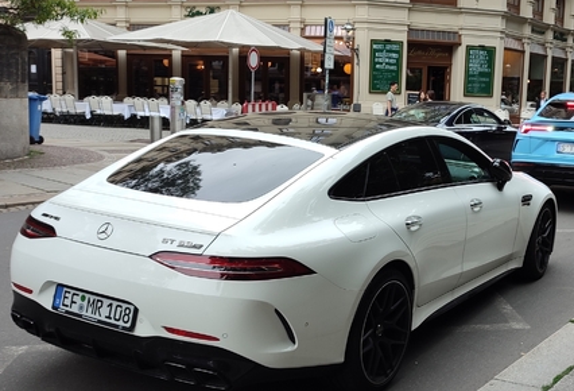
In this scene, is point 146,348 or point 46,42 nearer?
point 146,348

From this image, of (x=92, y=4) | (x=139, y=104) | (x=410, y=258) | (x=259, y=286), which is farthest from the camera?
(x=92, y=4)

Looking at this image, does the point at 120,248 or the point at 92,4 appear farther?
the point at 92,4

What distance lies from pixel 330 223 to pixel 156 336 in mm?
1027

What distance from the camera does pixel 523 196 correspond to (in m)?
5.95

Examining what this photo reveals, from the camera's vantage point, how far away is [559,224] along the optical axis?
949cm

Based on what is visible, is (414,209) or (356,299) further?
(414,209)

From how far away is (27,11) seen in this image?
42.1ft

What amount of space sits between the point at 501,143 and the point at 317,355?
1238 cm

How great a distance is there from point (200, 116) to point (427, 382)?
19.5 meters

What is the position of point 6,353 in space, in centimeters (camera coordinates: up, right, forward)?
(-98, -173, 454)

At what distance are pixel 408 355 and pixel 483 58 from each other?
91.5 ft

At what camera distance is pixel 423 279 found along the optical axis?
441cm

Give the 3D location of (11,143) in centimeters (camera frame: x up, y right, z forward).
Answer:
(99, -524, 1399)

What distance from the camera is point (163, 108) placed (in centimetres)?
2350

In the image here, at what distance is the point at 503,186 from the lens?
563 cm

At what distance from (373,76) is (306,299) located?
86.7ft

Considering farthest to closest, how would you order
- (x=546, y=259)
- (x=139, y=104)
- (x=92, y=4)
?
(x=92, y=4) > (x=139, y=104) > (x=546, y=259)

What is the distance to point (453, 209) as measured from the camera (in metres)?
4.78

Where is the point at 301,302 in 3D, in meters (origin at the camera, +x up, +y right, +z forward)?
(-0.50, 0.07, 3.41)

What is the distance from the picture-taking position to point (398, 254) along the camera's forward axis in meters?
4.05

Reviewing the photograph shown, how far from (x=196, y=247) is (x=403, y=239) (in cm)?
133

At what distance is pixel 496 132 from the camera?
586 inches
